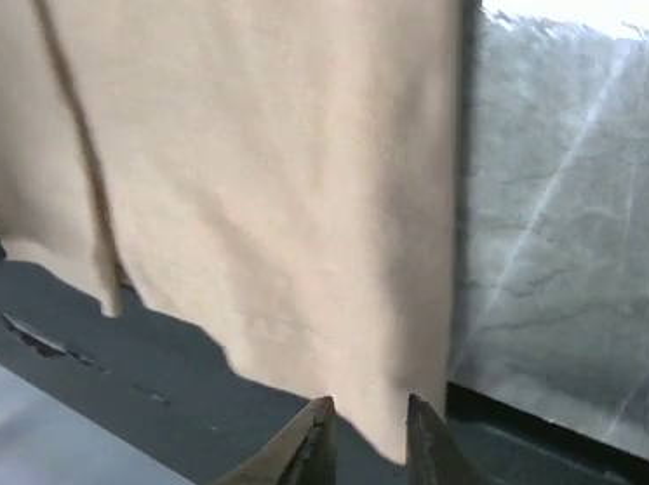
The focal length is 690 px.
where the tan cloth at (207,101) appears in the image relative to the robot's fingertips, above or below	above
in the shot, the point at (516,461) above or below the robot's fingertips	below
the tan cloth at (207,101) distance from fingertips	0.086 metres
